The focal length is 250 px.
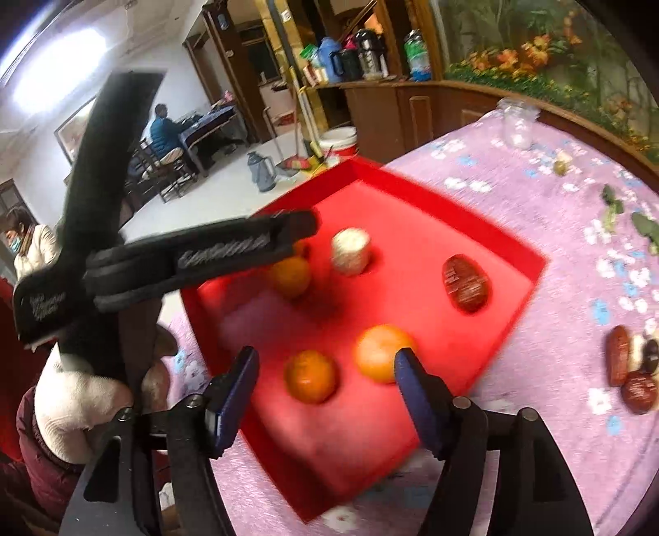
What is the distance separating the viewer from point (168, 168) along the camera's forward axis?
2.574 metres

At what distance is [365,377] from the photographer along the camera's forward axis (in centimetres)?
15.3

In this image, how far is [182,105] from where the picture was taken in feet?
9.946

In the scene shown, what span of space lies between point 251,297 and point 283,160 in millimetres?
2503

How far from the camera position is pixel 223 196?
225.9 centimetres

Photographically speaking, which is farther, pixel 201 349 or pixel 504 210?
pixel 504 210

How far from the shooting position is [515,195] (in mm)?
230

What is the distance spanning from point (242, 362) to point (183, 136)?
351.5cm

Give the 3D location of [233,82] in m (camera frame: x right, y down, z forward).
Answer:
(-1.244, -2.725, 2.427)

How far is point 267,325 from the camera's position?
0.194 metres

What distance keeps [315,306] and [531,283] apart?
0.593 feet

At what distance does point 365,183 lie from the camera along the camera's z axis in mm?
274

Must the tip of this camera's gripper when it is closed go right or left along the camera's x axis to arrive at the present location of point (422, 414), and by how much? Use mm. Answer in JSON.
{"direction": "right", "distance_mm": 31}

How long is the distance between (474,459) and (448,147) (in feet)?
1.321

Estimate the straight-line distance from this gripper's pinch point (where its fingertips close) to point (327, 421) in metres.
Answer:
0.049

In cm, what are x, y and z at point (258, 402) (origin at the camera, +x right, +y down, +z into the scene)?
(-4.6, 8.1, 15.7)

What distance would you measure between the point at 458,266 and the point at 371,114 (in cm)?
154.0

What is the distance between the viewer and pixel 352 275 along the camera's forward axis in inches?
7.93

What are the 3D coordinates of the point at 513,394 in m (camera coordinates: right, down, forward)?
(0.122, 0.071, 0.119)

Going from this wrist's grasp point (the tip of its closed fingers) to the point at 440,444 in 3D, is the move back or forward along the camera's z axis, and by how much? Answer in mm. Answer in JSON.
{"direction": "back", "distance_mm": 73}

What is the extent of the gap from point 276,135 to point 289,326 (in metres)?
3.753

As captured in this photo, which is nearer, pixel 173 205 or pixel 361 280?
pixel 361 280

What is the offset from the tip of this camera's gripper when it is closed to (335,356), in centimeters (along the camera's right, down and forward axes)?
(0.6, 1.2, 3.7)

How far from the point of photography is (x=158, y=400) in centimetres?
10.2

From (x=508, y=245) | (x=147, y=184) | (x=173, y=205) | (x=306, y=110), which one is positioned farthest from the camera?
(x=147, y=184)

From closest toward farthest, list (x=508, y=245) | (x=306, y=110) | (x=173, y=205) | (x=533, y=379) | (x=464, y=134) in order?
(x=533, y=379), (x=508, y=245), (x=464, y=134), (x=306, y=110), (x=173, y=205)

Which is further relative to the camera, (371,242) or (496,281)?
(371,242)
